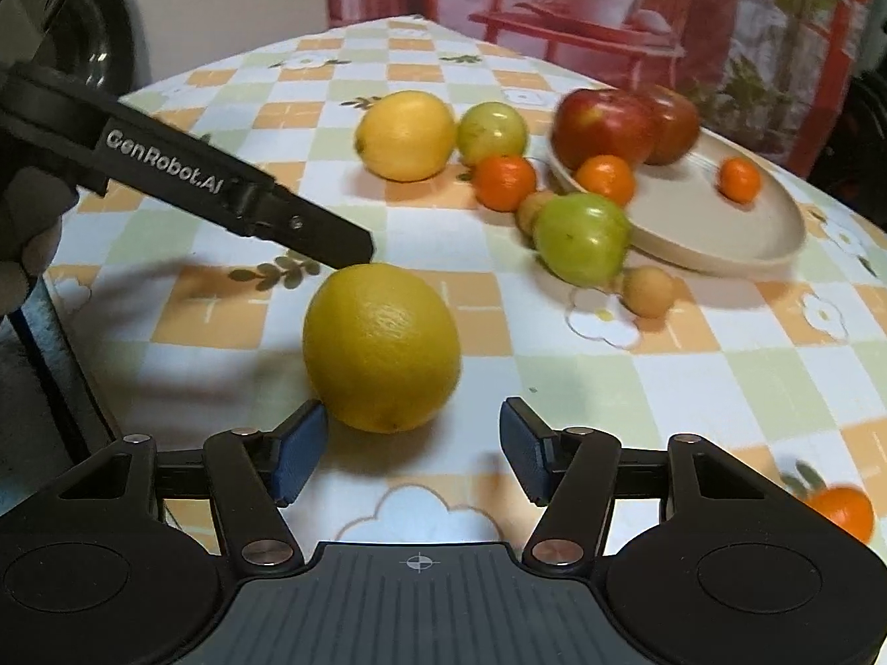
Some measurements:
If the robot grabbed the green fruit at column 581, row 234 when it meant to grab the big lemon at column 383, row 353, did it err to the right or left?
Right.
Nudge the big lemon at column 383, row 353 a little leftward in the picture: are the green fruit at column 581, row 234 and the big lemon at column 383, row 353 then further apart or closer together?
Further apart.
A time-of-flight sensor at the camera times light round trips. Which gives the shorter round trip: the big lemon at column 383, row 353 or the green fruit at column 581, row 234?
The big lemon.
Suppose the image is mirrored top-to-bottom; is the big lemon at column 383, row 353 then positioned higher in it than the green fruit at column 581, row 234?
Yes.
